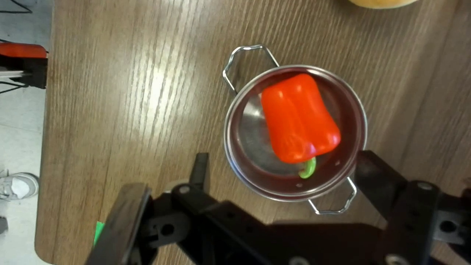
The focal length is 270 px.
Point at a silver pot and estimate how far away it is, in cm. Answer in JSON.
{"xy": [270, 177], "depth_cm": 21.8}
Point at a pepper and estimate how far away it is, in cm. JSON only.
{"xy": [303, 129], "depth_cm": 17.6}
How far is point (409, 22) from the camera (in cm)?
19.8
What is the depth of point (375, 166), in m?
0.139
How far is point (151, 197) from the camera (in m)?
0.111
